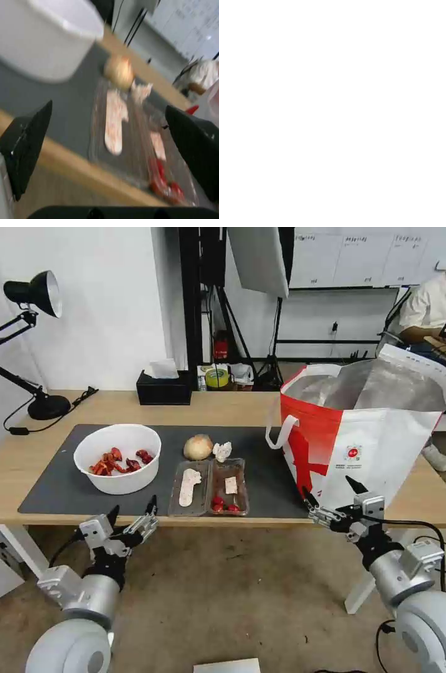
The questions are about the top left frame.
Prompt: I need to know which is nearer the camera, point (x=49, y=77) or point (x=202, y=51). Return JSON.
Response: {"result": "point (x=49, y=77)"}

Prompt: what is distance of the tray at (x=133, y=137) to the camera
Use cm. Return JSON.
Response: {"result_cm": 31.5}

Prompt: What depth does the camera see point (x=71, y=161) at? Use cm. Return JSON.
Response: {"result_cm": 19.7}

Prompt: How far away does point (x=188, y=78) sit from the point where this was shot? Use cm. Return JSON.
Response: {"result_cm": 217.6}

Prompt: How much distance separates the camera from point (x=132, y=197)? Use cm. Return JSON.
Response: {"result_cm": 22.8}

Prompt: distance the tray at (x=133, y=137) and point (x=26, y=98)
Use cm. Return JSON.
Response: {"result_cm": 21.1}

